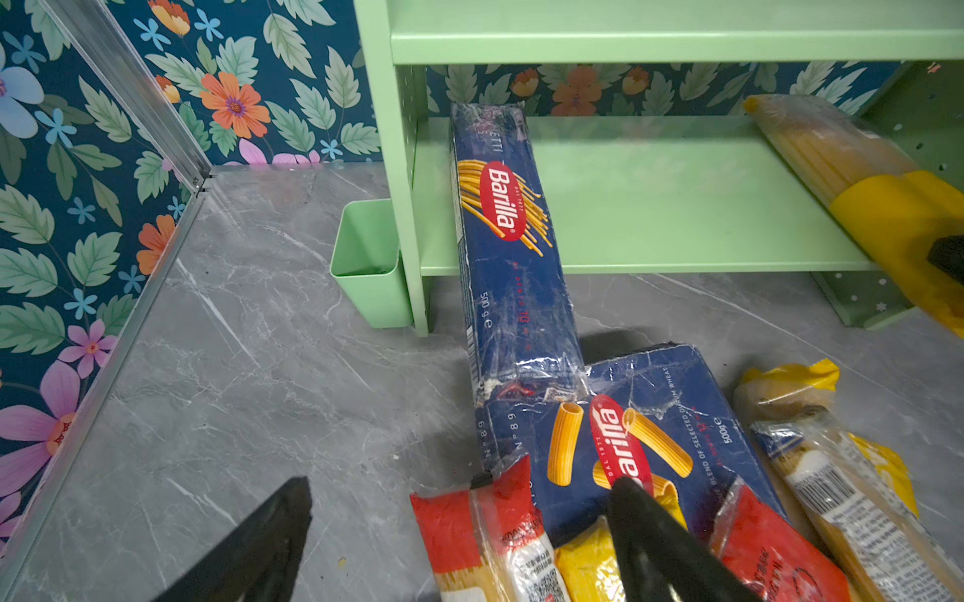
Does the end effector have to travel left to line up with the dark blue spaghetti box seen at (520, 329)? (yes/no)

No.

Along the gripper's pointing direction, would the dark blue spaghetti box seen at (520, 329) lie beyond a 300 millimeters advance? (yes/no)

No.

